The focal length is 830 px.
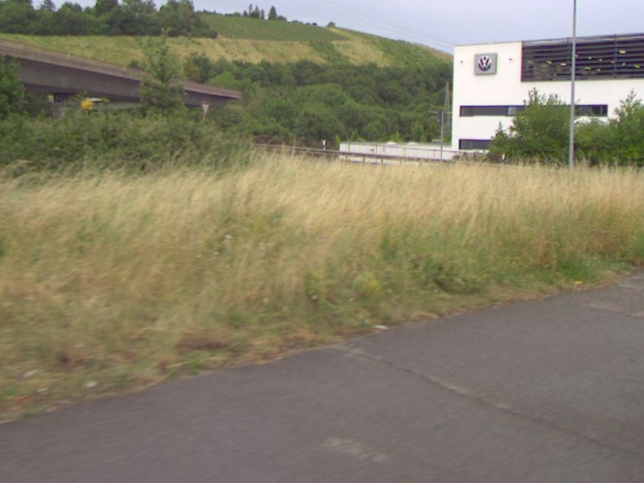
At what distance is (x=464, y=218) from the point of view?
32.2 ft

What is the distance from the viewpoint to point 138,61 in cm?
3354

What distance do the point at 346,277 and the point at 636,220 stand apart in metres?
5.61

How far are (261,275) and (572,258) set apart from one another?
3878 millimetres

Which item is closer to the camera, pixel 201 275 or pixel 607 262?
pixel 201 275

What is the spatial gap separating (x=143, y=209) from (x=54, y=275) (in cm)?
264

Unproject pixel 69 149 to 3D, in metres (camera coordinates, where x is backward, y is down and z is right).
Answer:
(-15.40, -1.66, -4.83)

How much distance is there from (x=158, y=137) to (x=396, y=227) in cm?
1065

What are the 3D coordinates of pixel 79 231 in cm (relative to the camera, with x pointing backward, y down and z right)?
(-809, -9, -241)

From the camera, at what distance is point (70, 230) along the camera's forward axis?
833 centimetres

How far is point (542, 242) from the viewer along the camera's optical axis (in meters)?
8.86

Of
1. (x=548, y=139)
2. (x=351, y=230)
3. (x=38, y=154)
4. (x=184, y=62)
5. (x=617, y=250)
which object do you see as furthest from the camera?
(x=548, y=139)

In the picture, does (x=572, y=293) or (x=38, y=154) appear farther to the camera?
(x=38, y=154)

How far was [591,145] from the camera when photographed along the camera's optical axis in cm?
4978

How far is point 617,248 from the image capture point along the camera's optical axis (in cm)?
1082

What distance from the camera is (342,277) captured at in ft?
23.4

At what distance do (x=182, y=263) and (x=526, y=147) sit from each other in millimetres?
45855

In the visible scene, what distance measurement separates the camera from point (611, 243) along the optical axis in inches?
432

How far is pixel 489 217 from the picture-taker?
383 inches

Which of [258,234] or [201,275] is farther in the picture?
[258,234]

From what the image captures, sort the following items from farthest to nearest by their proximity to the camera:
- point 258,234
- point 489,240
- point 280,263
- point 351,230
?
point 489,240
point 351,230
point 258,234
point 280,263

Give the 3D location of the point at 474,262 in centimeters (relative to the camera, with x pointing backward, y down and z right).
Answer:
(-792, 17, 138)

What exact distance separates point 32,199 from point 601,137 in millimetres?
44968
